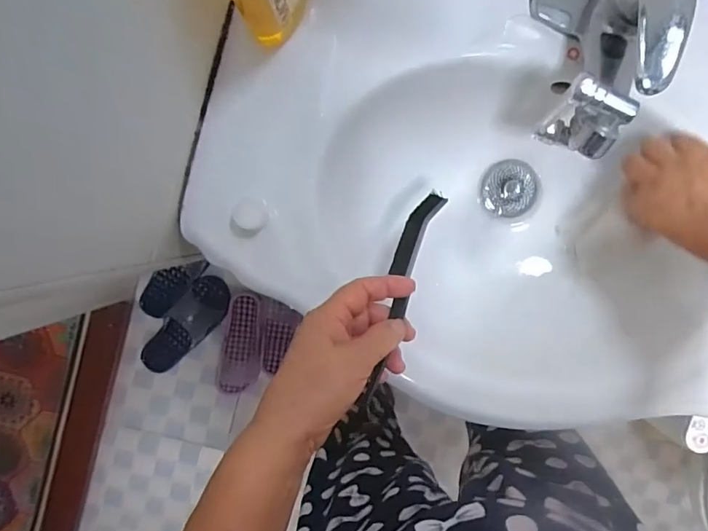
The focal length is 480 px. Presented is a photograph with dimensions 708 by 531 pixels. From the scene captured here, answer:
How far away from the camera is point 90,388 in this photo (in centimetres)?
126.5

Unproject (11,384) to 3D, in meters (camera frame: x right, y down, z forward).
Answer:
(-0.872, 0.306, 1.309)

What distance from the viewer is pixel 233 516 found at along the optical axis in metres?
0.280

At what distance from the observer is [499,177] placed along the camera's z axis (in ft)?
1.704

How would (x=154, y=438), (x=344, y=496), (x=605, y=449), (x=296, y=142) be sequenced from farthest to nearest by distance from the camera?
(x=154, y=438) → (x=605, y=449) → (x=344, y=496) → (x=296, y=142)

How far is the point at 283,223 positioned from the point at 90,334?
103.5 cm

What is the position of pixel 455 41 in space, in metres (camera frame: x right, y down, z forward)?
(0.095, -0.207, 0.440)

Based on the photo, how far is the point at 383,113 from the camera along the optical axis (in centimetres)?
46.3

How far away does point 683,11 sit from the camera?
11.74 inches

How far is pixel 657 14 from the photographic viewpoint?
0.297 m

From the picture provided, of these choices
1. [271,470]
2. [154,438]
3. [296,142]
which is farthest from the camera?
[154,438]

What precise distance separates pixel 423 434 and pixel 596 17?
39.96 inches

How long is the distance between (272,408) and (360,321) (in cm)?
9.8

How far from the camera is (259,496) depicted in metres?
0.288

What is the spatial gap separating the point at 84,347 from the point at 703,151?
132.8 centimetres

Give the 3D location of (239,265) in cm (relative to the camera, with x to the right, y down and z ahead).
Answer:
(-9.7, 0.1, 42.3)

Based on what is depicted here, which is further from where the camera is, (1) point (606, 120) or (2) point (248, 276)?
(2) point (248, 276)

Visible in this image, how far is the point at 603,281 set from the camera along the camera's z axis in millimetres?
492

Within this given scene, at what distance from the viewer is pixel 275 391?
0.307 m

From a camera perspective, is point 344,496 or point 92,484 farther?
point 92,484

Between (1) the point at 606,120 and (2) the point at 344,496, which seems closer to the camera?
(1) the point at 606,120

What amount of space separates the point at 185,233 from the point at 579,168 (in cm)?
41.1

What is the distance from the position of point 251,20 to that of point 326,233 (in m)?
0.178
